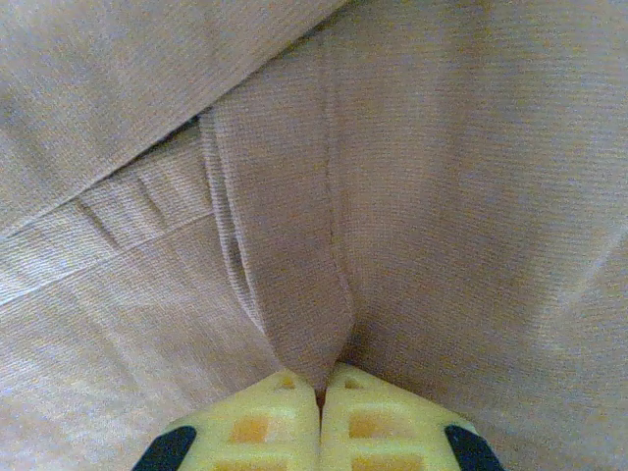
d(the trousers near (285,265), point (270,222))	1.0 cm.
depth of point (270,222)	7.8 cm.
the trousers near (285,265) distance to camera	8.1 cm.
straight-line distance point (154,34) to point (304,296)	5.8 cm.
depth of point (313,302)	8.4 cm.
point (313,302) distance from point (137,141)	4.9 cm.
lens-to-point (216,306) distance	9.1 cm.
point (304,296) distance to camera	8.3 cm.
